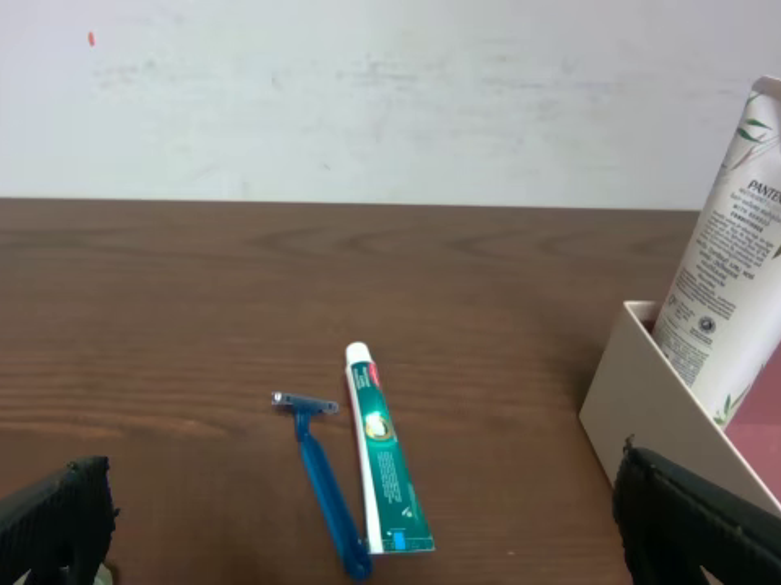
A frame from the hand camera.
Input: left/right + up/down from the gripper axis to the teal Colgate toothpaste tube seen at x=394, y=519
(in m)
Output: The gripper should go 0.021 m to the right and 0.146 m down.
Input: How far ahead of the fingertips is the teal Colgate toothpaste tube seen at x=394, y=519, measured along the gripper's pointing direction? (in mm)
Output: About 117 mm, forward only.
